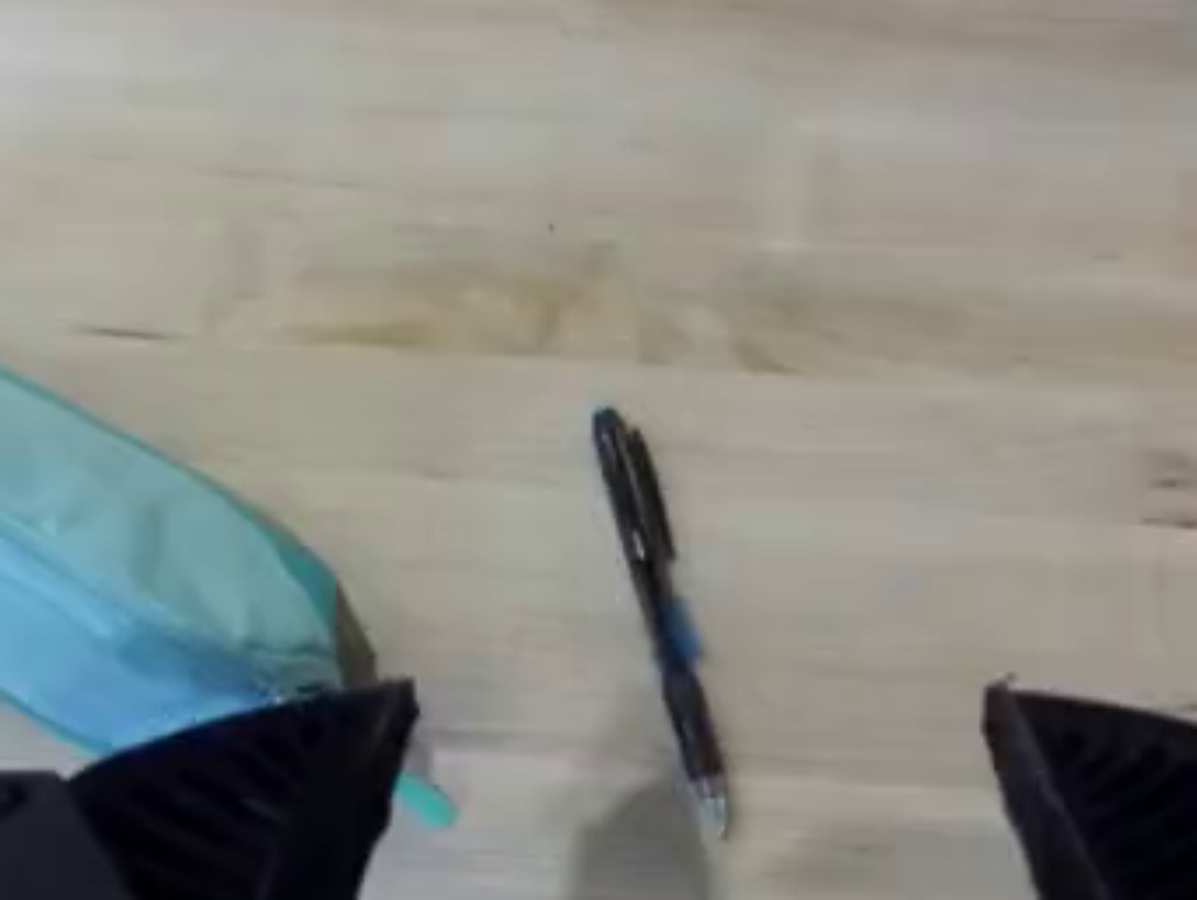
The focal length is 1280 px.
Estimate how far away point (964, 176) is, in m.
0.456
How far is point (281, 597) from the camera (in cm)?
38.1
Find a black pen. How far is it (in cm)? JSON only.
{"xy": [663, 618], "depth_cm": 41.7}
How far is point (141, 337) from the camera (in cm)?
45.0
